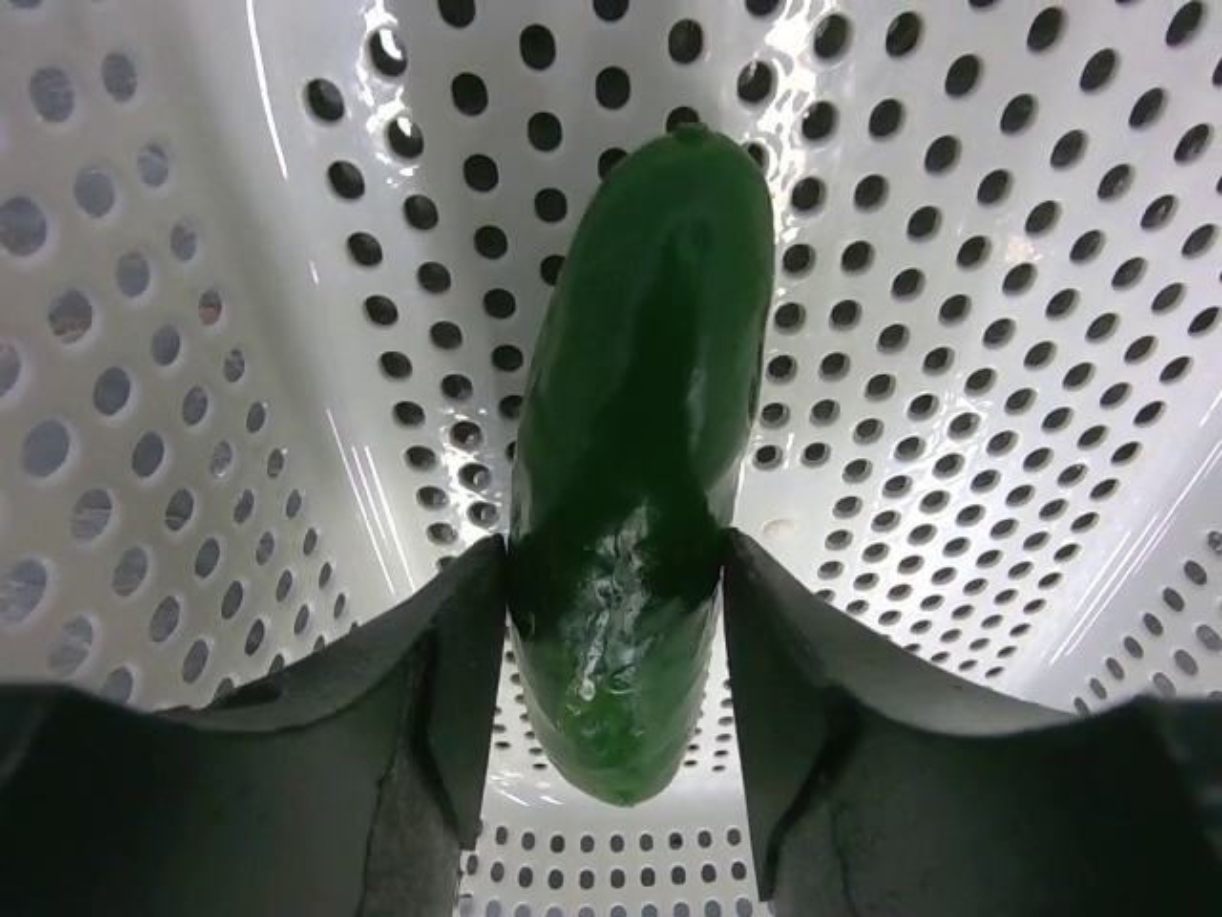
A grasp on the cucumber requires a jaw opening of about 0.04 m.
